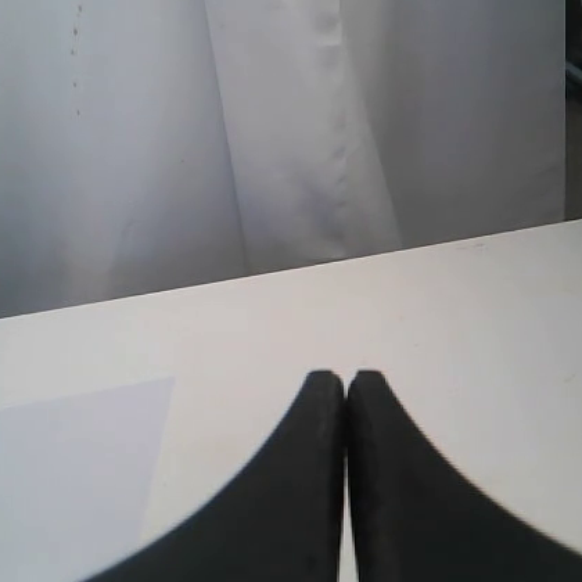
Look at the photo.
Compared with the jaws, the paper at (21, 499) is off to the left.
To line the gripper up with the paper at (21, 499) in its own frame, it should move 208mm to the left and 230mm down.
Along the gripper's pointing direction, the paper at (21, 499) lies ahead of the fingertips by 279mm.
